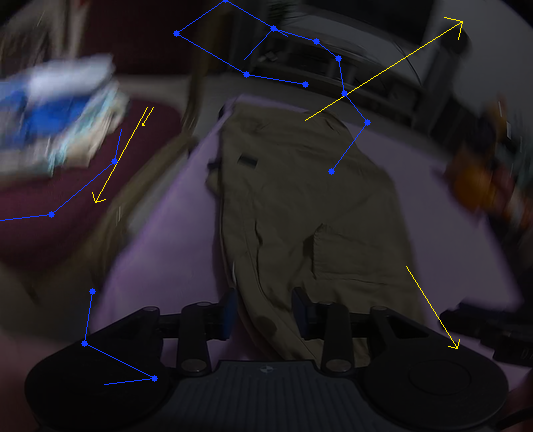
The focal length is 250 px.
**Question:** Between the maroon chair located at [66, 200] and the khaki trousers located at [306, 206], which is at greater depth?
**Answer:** The khaki trousers.

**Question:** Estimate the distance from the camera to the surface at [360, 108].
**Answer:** 76in.

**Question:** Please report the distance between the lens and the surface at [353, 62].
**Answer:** 68in.

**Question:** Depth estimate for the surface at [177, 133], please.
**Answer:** 14in.

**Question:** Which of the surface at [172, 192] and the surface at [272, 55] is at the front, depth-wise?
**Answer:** The surface at [172, 192].

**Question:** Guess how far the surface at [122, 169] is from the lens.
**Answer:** 10in.

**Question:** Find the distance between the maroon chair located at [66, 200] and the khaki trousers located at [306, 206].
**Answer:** 11in.

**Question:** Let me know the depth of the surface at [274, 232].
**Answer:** 10in.

